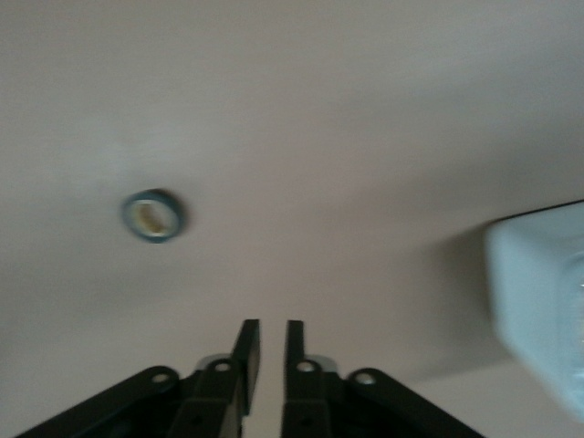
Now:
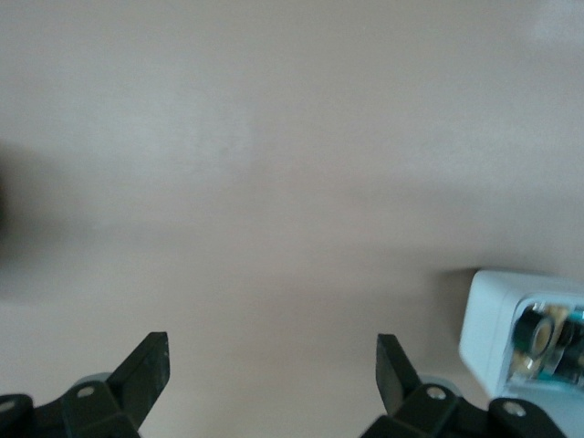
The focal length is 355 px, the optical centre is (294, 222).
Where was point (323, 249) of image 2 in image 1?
[277, 263]
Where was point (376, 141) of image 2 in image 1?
[292, 95]
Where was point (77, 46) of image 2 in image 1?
out of view
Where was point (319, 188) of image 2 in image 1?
[240, 187]
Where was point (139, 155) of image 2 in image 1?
out of view
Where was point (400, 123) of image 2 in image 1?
[315, 56]
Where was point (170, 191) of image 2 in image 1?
[55, 257]
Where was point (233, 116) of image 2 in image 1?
[87, 132]
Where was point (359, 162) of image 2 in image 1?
[279, 133]
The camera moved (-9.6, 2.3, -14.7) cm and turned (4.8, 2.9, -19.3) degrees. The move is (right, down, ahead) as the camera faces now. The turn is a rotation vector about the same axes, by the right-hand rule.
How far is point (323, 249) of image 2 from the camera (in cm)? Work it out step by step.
Same point in image 1: (277, 263)
Lens distortion: small
Without the rotation = (277, 263) rotated by (-4.8, -2.9, 19.3) degrees = (241, 282)
Shift in x = 241 - 323 = -82 px
Pixels from centre = 241 - 294 = -53 px
Depth = (focal length × move right - pixels from centre × move ahead) / shift = (355 × (-9.6) - (-53) × (-14.7)) / (-82) = (-3408 - 779.1) / (-82) = -4187.1 / (-82) = 51.1 cm
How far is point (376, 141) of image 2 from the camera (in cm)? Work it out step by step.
Same point in image 1: (292, 95)
Lens distortion: small
Without the rotation = (292, 95) rotated by (-4.8, -2.9, 19.3) degrees = (311, 131)
Shift in x = 311 - 376 = -65 px
Pixels from centre = 311 - 294 = 17 px
Depth = (focal length × move right - pixels from centre × move ahead) / shift = (355 × (-9.6) - 17 × (-14.7)) / (-65) = (-3408 - (-249.9)) / (-65) = -3158.1 / (-65) = 48.6 cm
